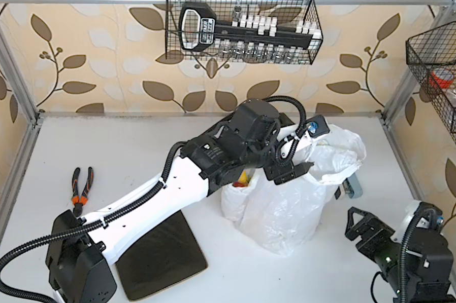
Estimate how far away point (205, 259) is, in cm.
90.5
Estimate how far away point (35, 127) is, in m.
1.235
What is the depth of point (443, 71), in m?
0.879
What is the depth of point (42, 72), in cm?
114.2
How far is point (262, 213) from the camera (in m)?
0.877
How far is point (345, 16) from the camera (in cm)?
99.2
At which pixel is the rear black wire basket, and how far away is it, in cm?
(278, 28), 83.0 cm
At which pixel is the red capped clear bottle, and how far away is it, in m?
(442, 77), 0.894 m
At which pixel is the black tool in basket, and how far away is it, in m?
(199, 31), 0.867 m
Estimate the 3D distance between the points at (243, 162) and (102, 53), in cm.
68.7
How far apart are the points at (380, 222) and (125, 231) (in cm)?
47.8
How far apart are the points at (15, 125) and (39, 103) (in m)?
0.114
